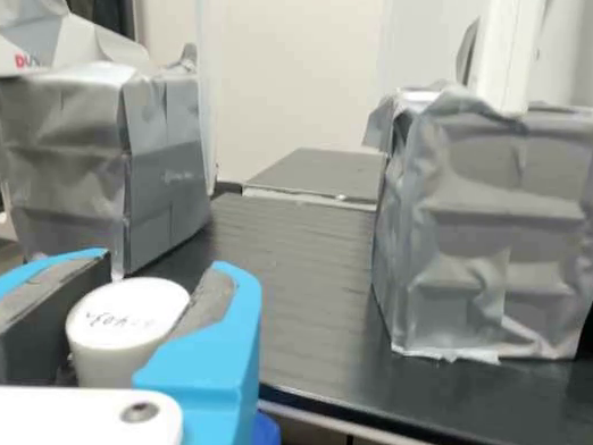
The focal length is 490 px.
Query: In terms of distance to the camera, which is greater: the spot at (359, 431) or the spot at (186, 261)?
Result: The spot at (186, 261).
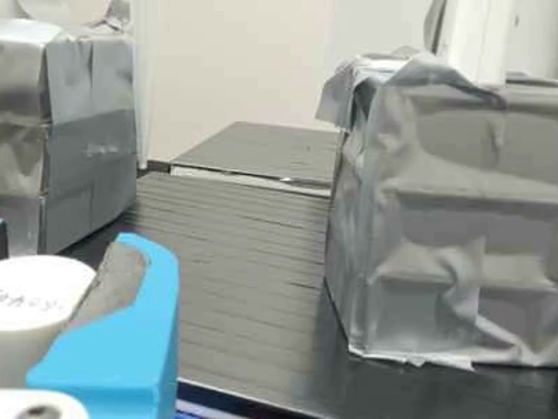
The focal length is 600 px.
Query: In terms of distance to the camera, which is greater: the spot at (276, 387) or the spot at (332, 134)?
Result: The spot at (332, 134).
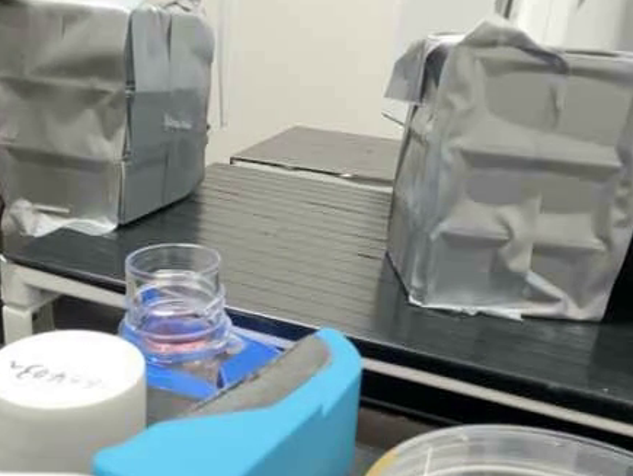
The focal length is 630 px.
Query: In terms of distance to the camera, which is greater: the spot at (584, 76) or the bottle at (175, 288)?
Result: The spot at (584, 76).
